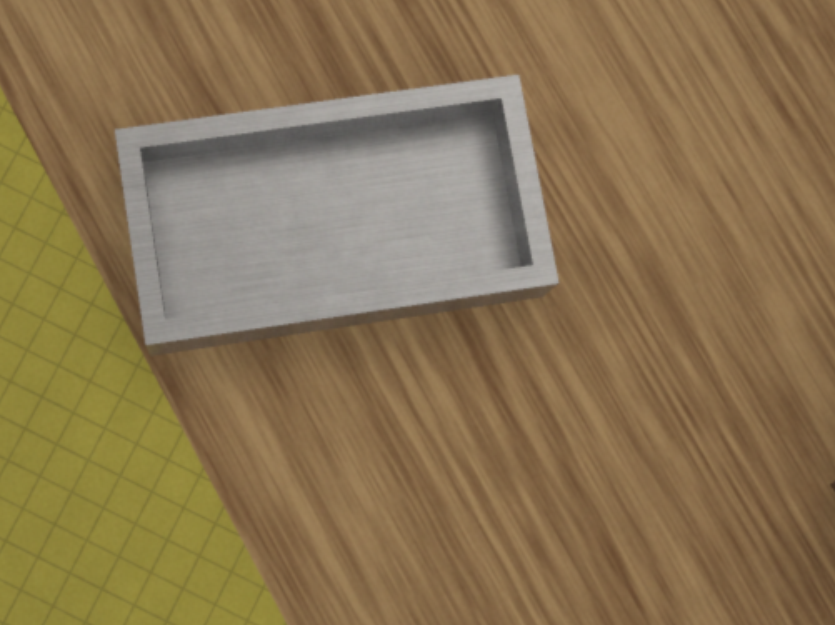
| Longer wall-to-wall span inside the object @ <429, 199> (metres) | 0.094 m |
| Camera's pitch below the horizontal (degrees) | 77° |
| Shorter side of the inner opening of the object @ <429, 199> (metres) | 0.045 m |
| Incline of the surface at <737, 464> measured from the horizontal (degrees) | 0° |
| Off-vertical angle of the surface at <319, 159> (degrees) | 90° |
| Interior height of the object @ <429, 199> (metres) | 0.013 m |
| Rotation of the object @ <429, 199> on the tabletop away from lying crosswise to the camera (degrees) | 10° |
